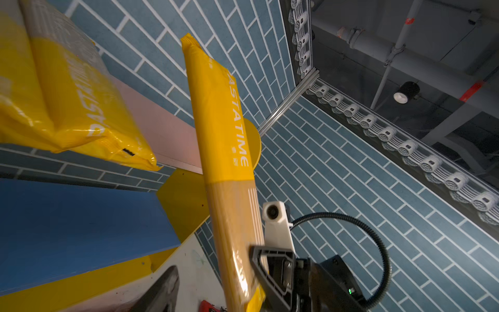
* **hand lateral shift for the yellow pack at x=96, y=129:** Left: 11.2 cm
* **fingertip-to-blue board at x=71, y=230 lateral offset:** Left: 33.6 cm
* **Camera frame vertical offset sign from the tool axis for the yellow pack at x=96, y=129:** Up
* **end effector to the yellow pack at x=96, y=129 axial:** 7.5 cm
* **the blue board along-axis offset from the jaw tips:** 20.4 cm
